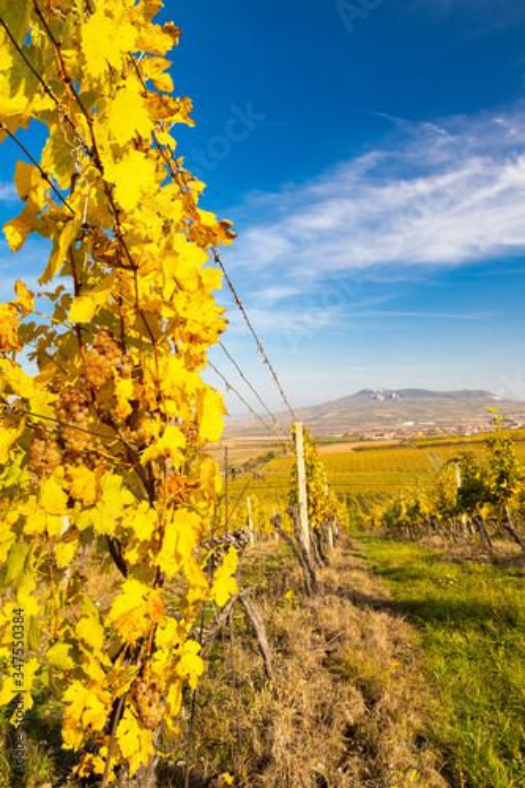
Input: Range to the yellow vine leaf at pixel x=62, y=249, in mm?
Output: ~675mm
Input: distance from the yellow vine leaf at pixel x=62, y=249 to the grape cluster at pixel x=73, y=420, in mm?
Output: ~298mm
